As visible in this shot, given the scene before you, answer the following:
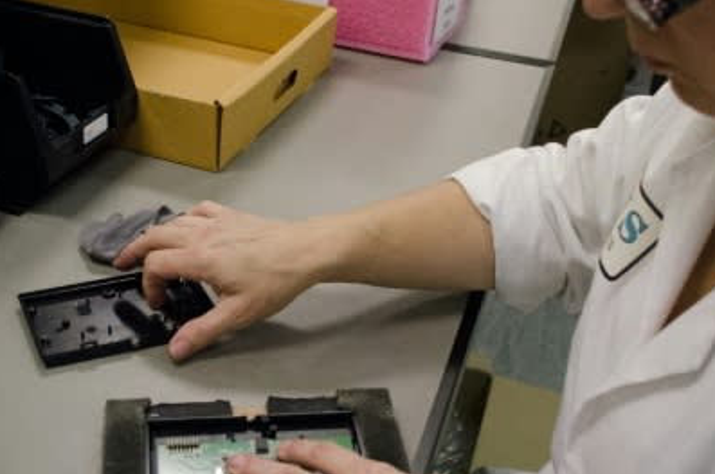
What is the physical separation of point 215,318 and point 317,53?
0.56 meters

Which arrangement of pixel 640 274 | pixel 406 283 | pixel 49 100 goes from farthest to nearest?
pixel 49 100 > pixel 406 283 > pixel 640 274

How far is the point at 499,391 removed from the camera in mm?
1712

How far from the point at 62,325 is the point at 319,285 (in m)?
0.25

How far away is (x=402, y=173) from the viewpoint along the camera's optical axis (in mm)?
1168

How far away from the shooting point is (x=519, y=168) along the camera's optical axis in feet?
3.34

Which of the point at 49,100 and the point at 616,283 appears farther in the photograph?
the point at 49,100

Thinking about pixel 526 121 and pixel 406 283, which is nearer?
pixel 406 283

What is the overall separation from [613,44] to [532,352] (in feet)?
2.71

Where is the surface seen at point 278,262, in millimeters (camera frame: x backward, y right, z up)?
(-899, -73, -23)

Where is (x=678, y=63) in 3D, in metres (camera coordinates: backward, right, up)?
(-0.66, 0.21, 0.11)

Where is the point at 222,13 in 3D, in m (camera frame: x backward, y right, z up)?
(-1.36, -0.19, 0.31)

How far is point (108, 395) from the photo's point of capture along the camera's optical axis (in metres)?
0.81

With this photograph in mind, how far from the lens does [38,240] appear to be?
1.00m

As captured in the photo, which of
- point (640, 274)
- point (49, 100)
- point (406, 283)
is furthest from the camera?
point (49, 100)

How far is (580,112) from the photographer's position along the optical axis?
2.65m

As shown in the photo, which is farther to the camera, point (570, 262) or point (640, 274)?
point (570, 262)

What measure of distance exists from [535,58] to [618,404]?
0.85m

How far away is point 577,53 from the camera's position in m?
2.53

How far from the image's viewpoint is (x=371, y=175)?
3.81 ft

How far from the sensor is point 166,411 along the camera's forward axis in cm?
77

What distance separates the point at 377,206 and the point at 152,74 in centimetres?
46

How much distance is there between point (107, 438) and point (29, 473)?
6 cm
